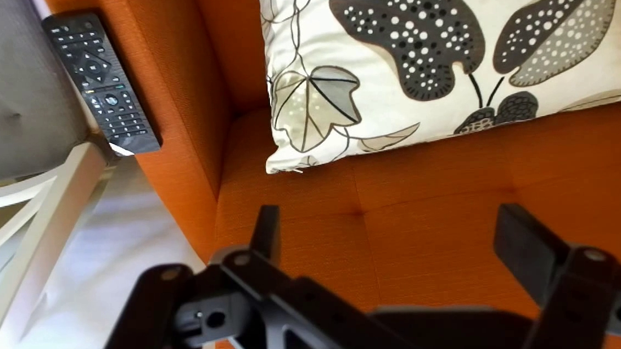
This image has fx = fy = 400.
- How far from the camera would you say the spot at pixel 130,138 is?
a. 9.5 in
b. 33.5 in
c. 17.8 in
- c
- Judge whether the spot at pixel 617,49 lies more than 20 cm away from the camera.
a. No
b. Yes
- b
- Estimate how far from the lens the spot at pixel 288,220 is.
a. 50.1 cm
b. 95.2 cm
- a
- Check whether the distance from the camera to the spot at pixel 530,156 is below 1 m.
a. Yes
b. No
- a
